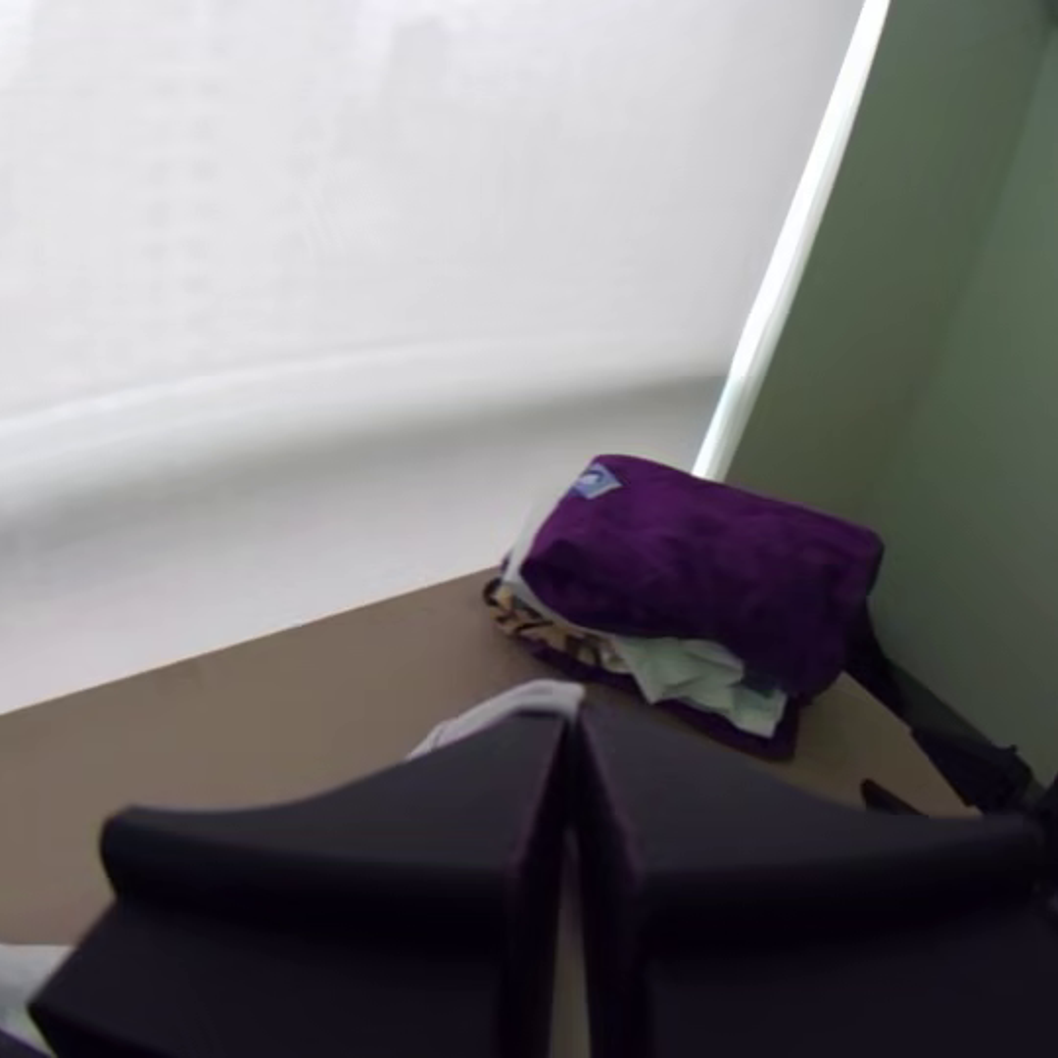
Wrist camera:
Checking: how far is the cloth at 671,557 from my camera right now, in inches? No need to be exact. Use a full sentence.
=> The distance from the camera to the cloth at 671,557 is 22 in.
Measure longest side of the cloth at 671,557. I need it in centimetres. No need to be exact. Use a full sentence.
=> The overall length of the cloth at 671,557 works out to 29 cm.
